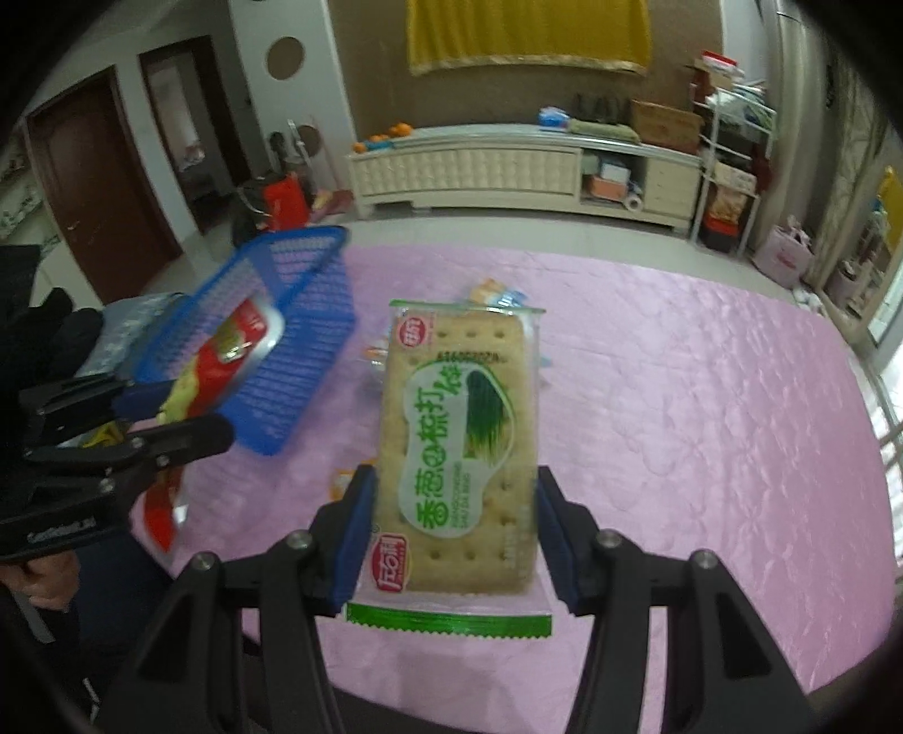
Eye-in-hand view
Query: Does the green label stretch wider than 8 cm?
A: Yes
B: No
Result: B
Query: Which is the more distant of the pink tablecloth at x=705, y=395 and the green label?
A: the green label
B: the pink tablecloth
Result: B
Query: Which one is more in the foreground, the pouch or the basket?
A: the pouch
B: the basket
Result: A
